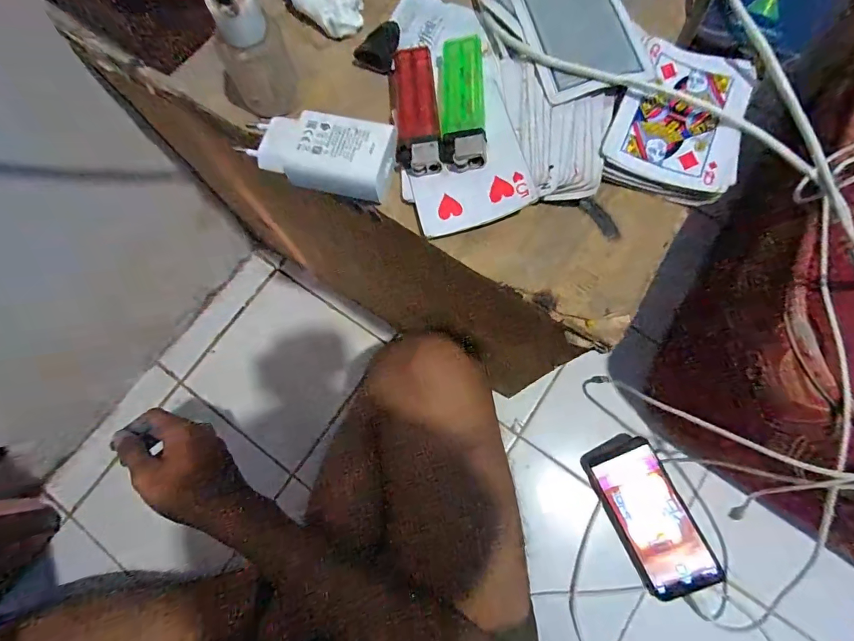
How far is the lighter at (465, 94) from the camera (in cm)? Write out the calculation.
Edge pixels: (459, 37), (464, 168)
Physical size parallel to the image plane: about 7.3 cm
Size in the image = sqrt((464 - 459)^2 + (168 - 37)^2) = 131 px
Focal length: about 420 px
Depth = focal length * physical size / size in the image = 420 * 7.3 / 131 = 23.4 cm
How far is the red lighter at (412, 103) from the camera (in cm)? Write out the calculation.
Edge pixels: (408, 48), (422, 174)
Physical size parallel to the image plane: about 7.2 cm
Size in the image = sqrt((422 - 408)^2 + (174 - 48)^2) = 127 px
Depth = focal length * physical size / size in the image = 420 * 7.2 / 127 = 23.8 cm
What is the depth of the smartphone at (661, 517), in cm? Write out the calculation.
Edge pixels: (605, 441), (692, 593)
Physical size parallel to the image plane: about 19.8 cm
Size in the image = sqrt((692 - 605)^2 + (593 - 441)^2) = 175 px
Depth = focal length * physical size / size in the image = 420 * 19.8 / 175 = 47.5 cm
